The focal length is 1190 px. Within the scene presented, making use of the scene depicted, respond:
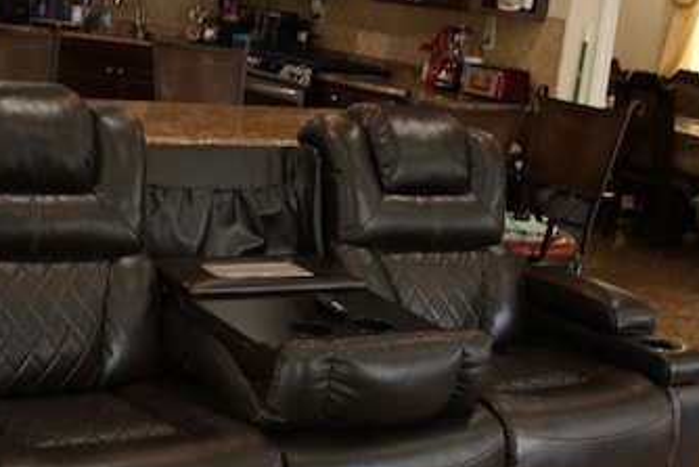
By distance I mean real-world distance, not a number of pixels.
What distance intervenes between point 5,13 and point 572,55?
438cm

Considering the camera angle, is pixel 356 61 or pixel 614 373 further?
pixel 356 61

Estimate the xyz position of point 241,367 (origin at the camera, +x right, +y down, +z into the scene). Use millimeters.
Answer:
(-245, 303, 2705)

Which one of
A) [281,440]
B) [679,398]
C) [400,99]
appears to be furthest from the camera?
[400,99]

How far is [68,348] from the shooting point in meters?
2.90

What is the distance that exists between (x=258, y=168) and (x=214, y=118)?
1.88 ft

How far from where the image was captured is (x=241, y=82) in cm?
506

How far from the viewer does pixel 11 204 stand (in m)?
2.82

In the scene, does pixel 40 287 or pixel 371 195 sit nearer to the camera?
pixel 40 287

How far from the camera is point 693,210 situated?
8.48 m

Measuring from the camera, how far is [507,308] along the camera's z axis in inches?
146

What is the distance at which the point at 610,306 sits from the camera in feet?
11.6

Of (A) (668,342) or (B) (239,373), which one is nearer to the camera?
(B) (239,373)

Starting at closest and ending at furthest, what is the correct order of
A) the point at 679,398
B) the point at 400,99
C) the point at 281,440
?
the point at 281,440 → the point at 679,398 → the point at 400,99

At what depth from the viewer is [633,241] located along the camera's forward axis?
8405mm

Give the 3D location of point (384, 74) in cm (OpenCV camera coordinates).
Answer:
(22, -104, 775)

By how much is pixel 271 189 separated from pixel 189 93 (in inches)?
63.5

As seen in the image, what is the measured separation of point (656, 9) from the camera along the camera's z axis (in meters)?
11.3

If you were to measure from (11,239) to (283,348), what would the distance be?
2.45 feet

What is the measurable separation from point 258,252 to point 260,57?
478cm

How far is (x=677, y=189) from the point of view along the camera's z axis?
831 cm

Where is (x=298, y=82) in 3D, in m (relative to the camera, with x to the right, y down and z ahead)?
(-0.33, -0.96, 7.51)

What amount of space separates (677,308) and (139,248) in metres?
4.28
